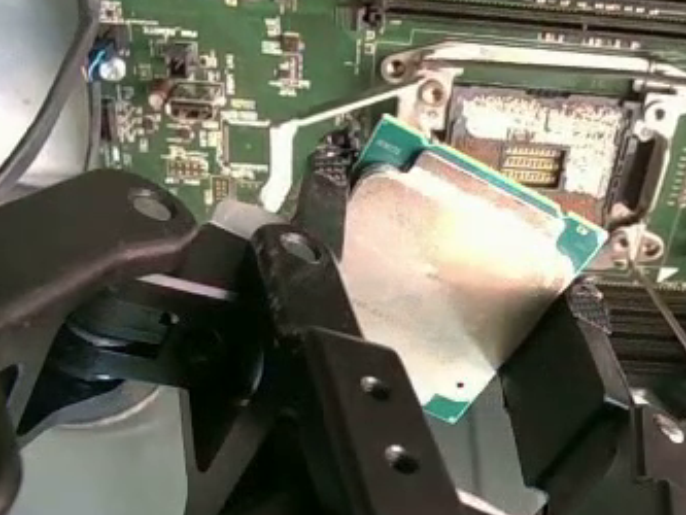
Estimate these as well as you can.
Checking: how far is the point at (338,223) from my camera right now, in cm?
13.7 cm.

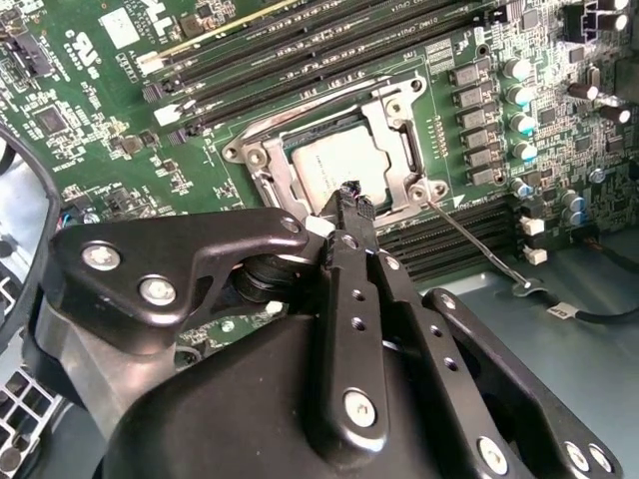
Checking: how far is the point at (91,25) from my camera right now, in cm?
16.7 cm.

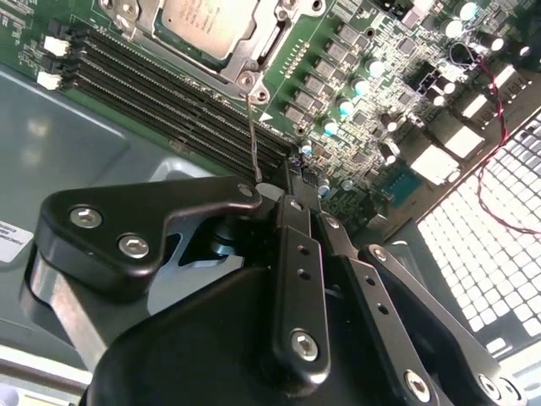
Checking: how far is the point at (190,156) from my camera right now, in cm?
22.3 cm.

